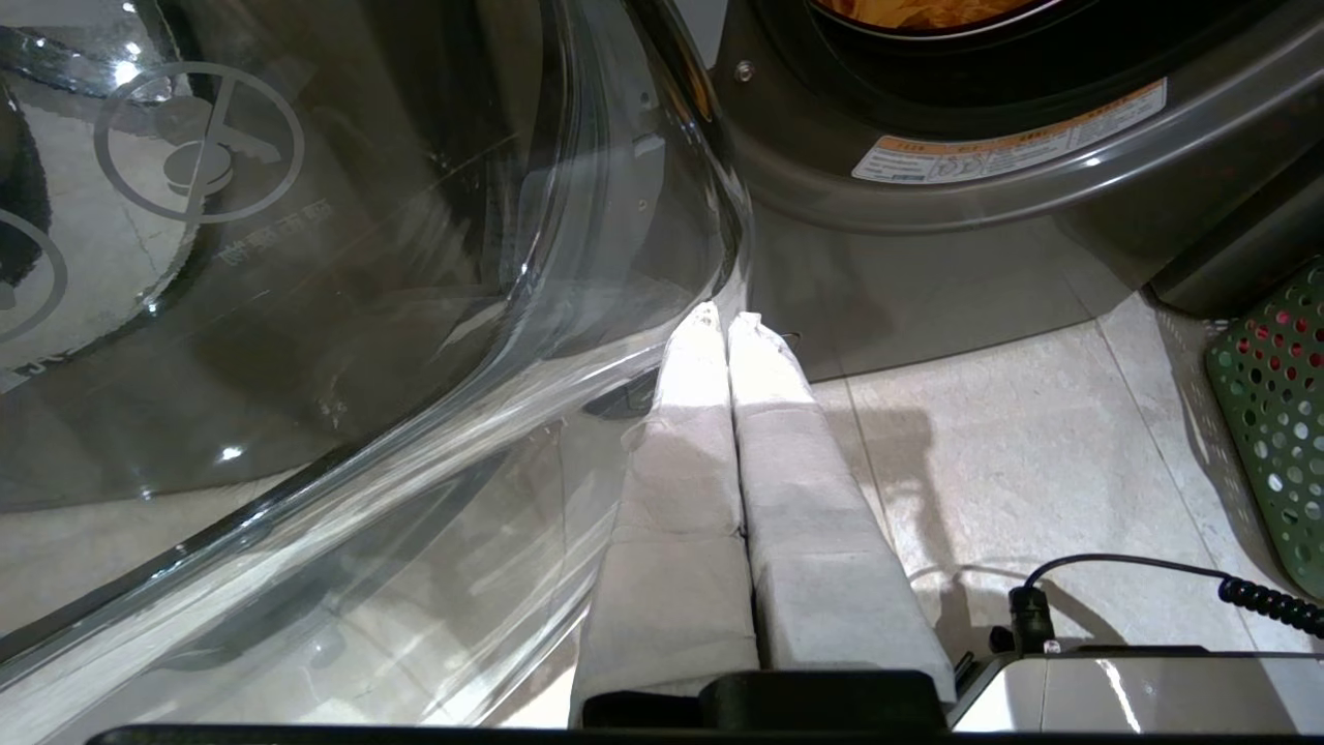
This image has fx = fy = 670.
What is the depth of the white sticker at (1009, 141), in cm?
53.8
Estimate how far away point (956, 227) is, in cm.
55.7
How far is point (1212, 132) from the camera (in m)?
0.529
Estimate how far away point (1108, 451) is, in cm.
78.3
